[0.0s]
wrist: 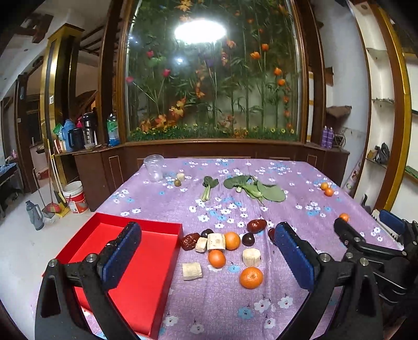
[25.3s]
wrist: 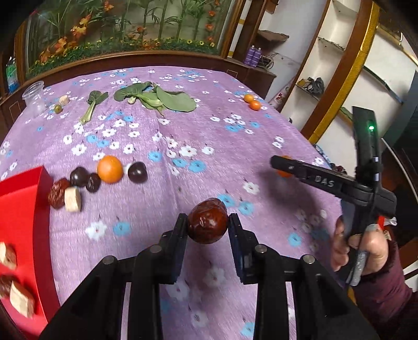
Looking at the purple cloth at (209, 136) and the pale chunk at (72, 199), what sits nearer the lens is the pale chunk.
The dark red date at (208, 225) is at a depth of 10.5 centimetres.
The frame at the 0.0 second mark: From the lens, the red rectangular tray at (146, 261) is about 25.3 centimetres away.
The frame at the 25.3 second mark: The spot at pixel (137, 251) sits 14.3 centimetres from the camera.
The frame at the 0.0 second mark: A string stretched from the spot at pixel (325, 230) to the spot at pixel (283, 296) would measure 22.6 centimetres.
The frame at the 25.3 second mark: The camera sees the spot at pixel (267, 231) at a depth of 19.5 centimetres.
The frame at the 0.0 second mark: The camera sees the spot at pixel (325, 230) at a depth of 30.9 centimetres.
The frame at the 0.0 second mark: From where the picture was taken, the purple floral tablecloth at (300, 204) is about 42.6 centimetres away.
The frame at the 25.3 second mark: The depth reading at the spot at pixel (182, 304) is 11.8 centimetres.
